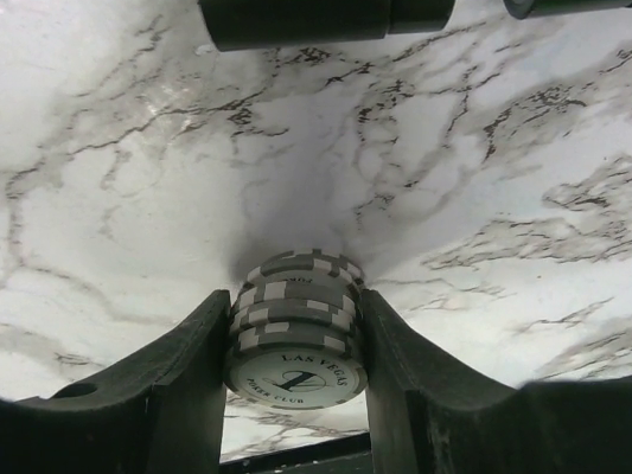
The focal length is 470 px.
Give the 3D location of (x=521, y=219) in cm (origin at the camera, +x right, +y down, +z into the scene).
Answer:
(6.2, -0.5, 14.0)

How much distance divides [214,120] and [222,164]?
0.043 ft

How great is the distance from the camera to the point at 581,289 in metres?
0.164

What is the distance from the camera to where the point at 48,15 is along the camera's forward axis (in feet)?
0.319

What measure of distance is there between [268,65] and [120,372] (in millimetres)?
72

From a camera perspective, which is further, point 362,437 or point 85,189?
point 362,437

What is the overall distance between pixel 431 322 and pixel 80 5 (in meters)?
0.147

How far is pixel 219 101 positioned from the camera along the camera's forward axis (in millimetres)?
111

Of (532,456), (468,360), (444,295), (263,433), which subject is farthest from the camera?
(263,433)

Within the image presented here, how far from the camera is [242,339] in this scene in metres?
0.120

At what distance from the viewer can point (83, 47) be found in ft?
0.335

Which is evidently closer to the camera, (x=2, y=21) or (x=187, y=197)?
(x=2, y=21)

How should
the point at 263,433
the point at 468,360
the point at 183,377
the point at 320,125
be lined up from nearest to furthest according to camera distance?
the point at 183,377 → the point at 320,125 → the point at 468,360 → the point at 263,433

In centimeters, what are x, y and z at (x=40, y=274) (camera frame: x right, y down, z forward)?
(-9.1, 1.2, 15.4)

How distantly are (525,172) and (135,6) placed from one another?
105 millimetres

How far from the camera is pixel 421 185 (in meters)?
0.130

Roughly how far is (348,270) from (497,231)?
0.048 metres

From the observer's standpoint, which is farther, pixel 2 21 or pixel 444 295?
pixel 444 295

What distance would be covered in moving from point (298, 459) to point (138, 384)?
22.7 cm

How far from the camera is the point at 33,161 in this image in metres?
0.123

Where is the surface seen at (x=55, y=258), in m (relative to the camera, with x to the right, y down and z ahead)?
(-0.084, 0.007, 0.149)

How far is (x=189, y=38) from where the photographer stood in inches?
3.98

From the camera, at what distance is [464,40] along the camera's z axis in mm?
102
